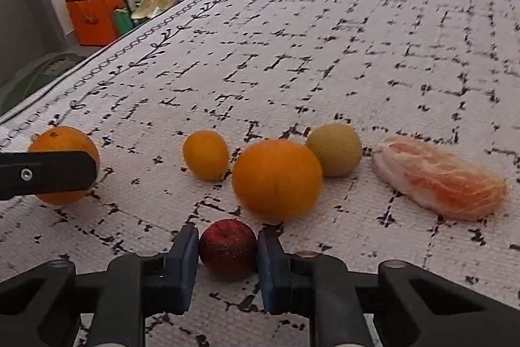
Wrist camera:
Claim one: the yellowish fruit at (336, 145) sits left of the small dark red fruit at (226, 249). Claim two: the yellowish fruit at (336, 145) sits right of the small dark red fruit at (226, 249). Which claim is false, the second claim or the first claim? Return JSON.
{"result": "the first claim"}
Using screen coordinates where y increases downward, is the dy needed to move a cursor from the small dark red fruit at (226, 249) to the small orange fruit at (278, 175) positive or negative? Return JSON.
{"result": "negative"}
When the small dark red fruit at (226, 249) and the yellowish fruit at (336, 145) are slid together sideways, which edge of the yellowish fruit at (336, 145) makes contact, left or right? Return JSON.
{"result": "left"}
